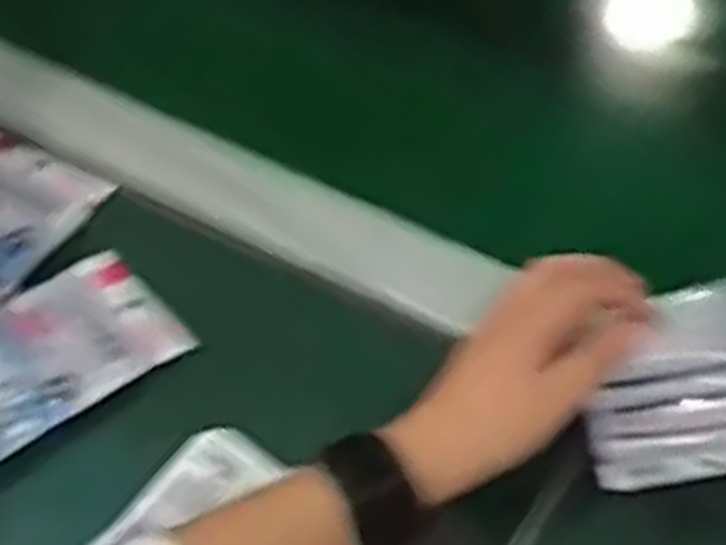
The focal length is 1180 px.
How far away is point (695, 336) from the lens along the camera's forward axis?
22.94 inches

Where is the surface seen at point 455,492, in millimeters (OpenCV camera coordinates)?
(43, 101, 539)

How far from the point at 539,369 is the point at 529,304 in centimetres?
3.4

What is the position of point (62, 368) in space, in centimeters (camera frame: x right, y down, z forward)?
(-16.1, 5.2, 65.8)

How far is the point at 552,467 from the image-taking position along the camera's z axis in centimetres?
56.1

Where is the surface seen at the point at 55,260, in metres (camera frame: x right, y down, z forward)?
(-0.180, -0.006, 0.720)

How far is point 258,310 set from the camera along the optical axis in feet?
2.480

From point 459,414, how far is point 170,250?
26.2 centimetres

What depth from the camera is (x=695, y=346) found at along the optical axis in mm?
579

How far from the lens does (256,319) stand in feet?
2.490

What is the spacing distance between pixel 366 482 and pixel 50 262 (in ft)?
0.925

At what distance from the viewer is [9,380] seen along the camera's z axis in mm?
650

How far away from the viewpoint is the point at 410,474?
535mm

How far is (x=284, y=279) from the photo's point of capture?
29.61 inches

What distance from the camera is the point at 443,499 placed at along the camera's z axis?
0.538 m
